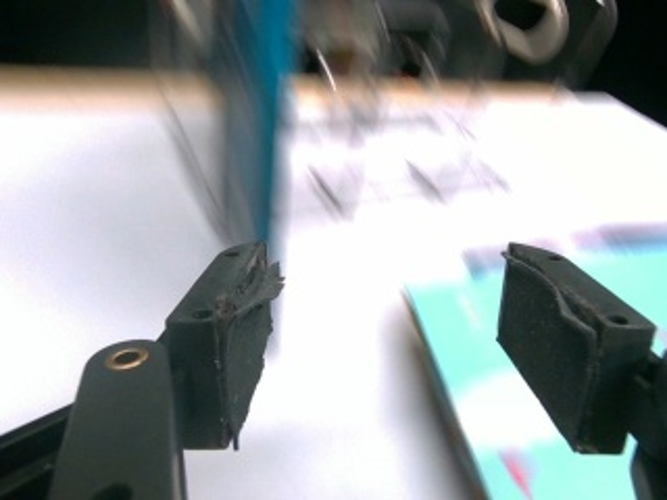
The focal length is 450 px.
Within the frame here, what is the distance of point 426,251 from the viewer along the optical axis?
264 mm

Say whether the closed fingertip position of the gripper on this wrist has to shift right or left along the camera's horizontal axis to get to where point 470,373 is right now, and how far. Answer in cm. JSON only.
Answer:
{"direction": "right", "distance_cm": 3.9}

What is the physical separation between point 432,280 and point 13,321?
0.170m

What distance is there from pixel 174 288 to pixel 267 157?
0.094 metres

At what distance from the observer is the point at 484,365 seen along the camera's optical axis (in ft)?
0.559

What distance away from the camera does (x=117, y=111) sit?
307 millimetres

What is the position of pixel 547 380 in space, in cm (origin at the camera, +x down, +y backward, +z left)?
(2.3, -7.9, -3.8)

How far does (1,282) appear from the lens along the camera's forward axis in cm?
19.0

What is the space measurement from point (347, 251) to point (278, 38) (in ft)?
0.465

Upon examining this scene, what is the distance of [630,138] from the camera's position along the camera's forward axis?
48.7cm

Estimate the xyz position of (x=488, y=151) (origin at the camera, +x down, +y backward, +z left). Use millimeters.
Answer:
(-85, -383, -133)

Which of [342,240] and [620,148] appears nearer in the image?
[342,240]

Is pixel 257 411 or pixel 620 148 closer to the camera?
pixel 257 411

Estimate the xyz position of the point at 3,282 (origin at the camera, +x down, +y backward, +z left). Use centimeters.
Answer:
(1.4, -19.1, 13.8)

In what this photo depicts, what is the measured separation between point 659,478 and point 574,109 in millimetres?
549

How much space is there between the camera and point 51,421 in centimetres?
6.3

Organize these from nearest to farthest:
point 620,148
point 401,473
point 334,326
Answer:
point 401,473 < point 334,326 < point 620,148

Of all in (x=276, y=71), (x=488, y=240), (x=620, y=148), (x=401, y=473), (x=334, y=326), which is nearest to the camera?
(x=276, y=71)

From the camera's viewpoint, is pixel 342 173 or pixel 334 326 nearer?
pixel 334 326

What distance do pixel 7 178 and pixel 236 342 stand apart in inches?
9.08

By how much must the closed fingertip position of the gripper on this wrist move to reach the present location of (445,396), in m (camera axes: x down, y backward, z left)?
(0.052, -0.054, -0.029)

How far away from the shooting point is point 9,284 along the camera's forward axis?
0.624ft

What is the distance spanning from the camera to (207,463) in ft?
0.508

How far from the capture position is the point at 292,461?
0.161 meters

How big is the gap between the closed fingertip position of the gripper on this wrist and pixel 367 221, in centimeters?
16.3

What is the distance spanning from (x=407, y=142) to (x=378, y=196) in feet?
0.279

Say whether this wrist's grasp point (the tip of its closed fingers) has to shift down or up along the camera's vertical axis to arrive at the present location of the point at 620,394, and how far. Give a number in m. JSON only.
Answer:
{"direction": "down", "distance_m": 0.020}
